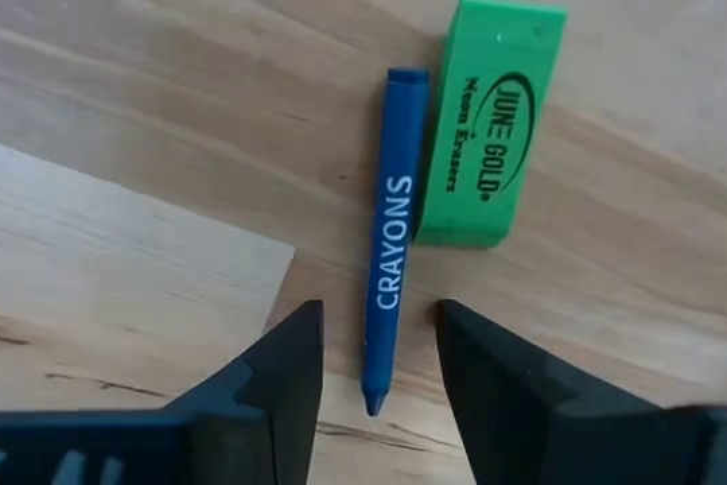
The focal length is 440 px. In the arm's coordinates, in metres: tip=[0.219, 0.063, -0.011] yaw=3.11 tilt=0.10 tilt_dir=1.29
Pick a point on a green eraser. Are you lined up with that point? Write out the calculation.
Green eraser: pixel (488, 123)
Spot straight below the gripper: (387, 318)
Offset right in the picture ≈ 0.016 m
Offset up in the picture ≈ 0.049 m
Picture right, in the arm's axes = (cos(yaw), sin(yaw)) = (cos(3.11), sin(3.11)) = (-1.000, 0.032)
Picture up, in the arm's axes = (-sin(yaw), cos(yaw)) = (-0.032, -1.000)
Move = offset right × picture right + offset up × picture up = 0.016 × (-1.000, 0.032) + 0.049 × (-0.032, -1.000) = (-0.018, -0.048) m
New position = tip + move = (0.219, 0.063) + (-0.018, -0.048) = (0.201, 0.015) m
Distance to move = √((-0.018)² + (-0.048)²) = 0.051 m
Lined up (within 0.02 m)? 0.051 ≥ 0.02, so no
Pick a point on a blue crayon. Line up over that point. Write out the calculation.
Blue crayon: pixel (389, 235)
Spot straight below the gripper: (387, 318)
Offset right in the picture ≈ -0.001 m
Offset up in the picture ≈ 0.025 m
Picture right, in the arm's axes = (cos(yaw), sin(yaw)) = (cos(3.11), sin(3.11)) = (-1.000, 0.032)
Picture up, in the arm's axes = (-sin(yaw), cos(yaw)) = (-0.032, -1.000)
Move = offset right × picture right + offset up × picture up = -0.001 × (-1.000, 0.032) + 0.025 × (-0.032, -1.000) = (0.000, -0.025) m
New position = tip + move = (0.219, 0.063) + (0.000, -0.025) = (0.219, 0.038) m
Distance to move = √(0.000² + (-0.025)²) = 0.025 m
Lined up already (within 0.02 m)? 0.025 ≥ 0.02, so no
